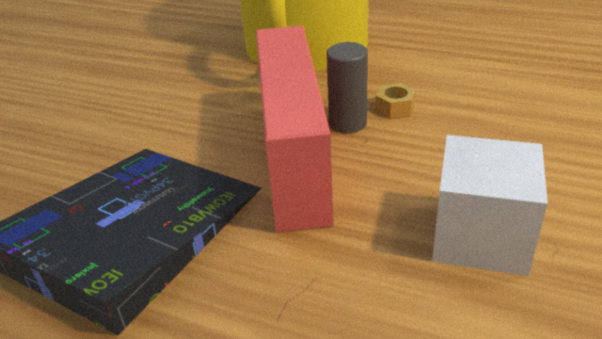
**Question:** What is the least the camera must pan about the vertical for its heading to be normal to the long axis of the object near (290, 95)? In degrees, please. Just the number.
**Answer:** 84

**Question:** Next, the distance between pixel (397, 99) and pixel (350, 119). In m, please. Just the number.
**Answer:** 0.03

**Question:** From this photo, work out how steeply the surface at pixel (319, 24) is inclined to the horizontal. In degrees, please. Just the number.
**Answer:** 90

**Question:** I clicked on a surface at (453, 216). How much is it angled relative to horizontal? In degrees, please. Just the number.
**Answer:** 90

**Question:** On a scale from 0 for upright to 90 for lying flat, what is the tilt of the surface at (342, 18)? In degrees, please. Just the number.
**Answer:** 0

